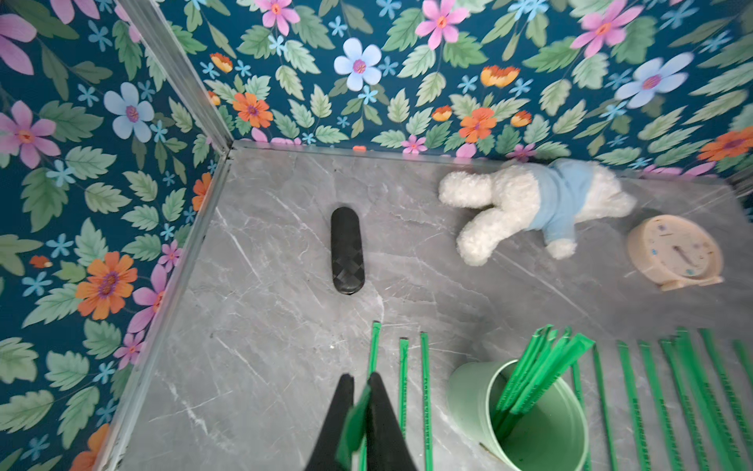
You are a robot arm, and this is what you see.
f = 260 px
1. To grasp the black oval case, what opening width is needed? Report lengths in cm.
5.9
2. Need the black oval case's length. Report lengths in cm.
16.6
3. The beige clock — depth? Report lengths in cm.
47.4
4. Guess how far the black oval case is from the lens. Report lengths in cm.
48.7
